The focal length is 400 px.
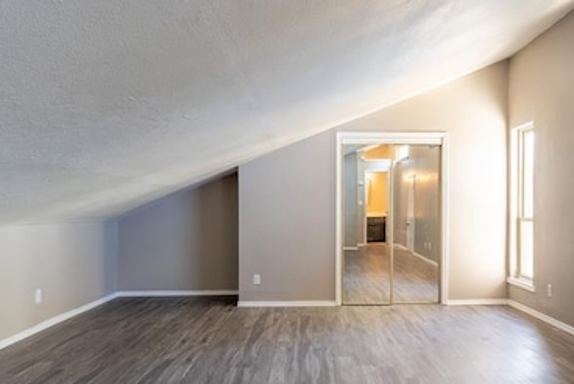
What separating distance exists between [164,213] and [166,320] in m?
1.77

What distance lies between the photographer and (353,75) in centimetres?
279

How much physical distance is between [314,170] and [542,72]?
8.74 feet

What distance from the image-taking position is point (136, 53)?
145 cm

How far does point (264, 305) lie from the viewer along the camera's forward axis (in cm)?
486

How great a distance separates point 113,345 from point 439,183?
3.92 meters

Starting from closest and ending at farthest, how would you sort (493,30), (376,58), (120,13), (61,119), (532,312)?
1. (120,13)
2. (61,119)
3. (376,58)
4. (493,30)
5. (532,312)

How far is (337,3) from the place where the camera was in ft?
5.46

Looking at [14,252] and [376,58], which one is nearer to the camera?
[376,58]

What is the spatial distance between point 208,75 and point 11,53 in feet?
2.59

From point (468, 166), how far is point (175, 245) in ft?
13.1

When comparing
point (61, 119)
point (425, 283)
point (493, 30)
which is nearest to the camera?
point (61, 119)

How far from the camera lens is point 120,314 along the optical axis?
4633 mm

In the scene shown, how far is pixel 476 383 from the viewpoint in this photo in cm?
252

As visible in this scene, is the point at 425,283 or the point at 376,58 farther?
the point at 425,283

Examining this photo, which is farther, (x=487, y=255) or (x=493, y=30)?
(x=487, y=255)

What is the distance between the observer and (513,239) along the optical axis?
4642 millimetres

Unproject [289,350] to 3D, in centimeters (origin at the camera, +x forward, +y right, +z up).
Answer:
(328, 3, -133)

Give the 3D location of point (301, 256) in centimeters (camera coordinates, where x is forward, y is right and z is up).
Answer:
(487, 20, -81)

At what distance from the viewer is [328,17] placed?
176 centimetres

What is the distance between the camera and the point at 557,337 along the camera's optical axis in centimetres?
340

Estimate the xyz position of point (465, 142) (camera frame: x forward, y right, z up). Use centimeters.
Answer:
(481, 220, 58)

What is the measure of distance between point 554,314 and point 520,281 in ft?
2.25
